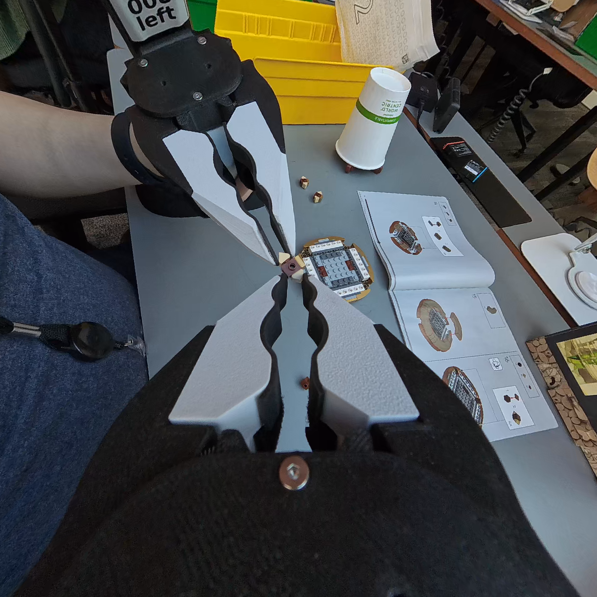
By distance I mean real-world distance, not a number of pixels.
### Please give distance of point (140, 143) from point (446, 320).
Around 38.1 cm.

### Please give distance of point (529, 62) from point (374, 526).
Around 214.2 cm.

### Please give distance of point (173, 158) from point (299, 201).
Around 26.1 cm.

### From the camera, how far is point (446, 320)?
The depth is 34.8 cm.

### Give the depth of point (225, 512) relative to the camera.
Looks like 4.5 cm.

### Determine the additional camera distance of point (529, 62) over point (299, 201).
It's 90.9 cm farther away.

### Is the camera closer to point (374, 526) than to point (140, 143)? Answer yes or no.
yes

